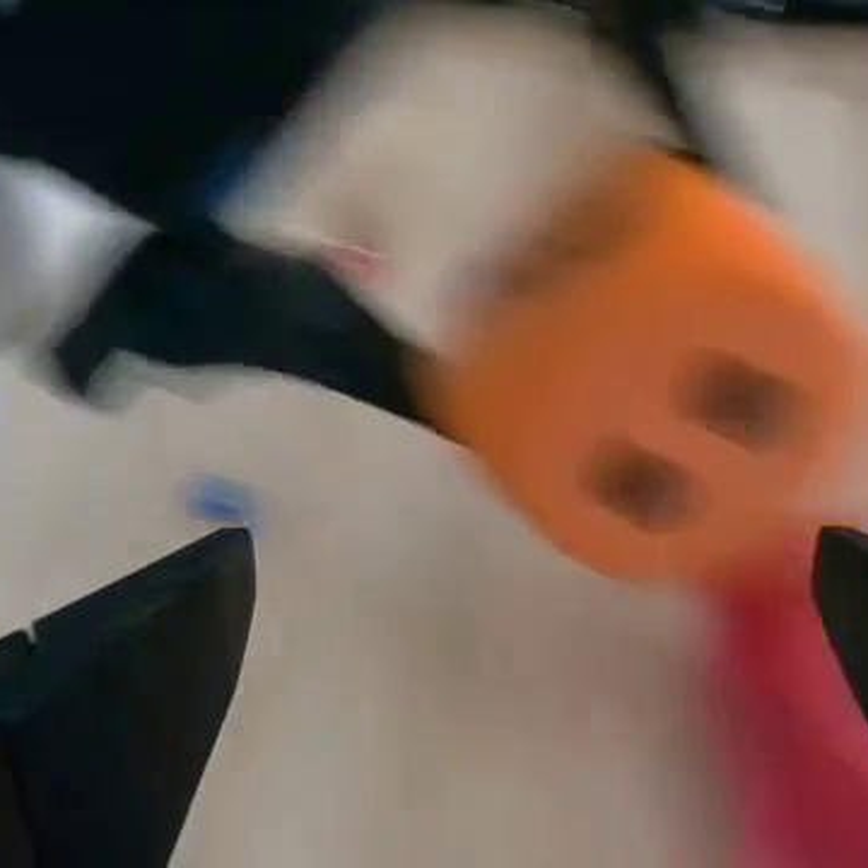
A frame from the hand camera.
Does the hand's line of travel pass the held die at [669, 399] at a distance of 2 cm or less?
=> Nope.
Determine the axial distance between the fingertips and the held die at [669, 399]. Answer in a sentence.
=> Depth-wise, along the approach, the held die at [669, 399] lies in front of the fingers by 6.3 cm.
